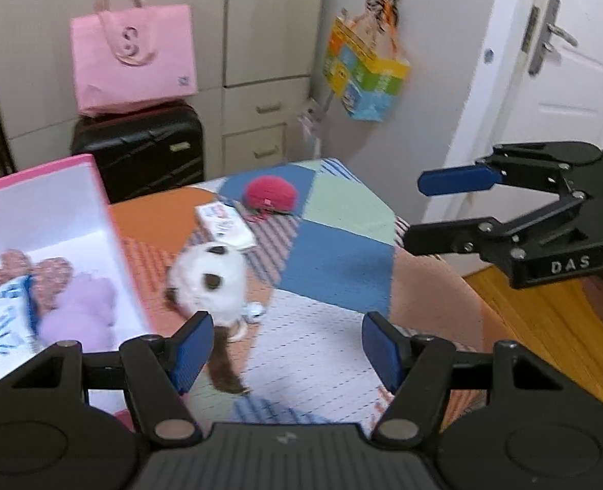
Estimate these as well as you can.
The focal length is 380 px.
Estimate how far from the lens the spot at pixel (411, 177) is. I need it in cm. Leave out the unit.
102.8
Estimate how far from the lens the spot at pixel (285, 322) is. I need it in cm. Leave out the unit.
37.3
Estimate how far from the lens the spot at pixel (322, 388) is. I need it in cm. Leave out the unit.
32.6
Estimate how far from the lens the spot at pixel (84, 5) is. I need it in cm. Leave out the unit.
71.4
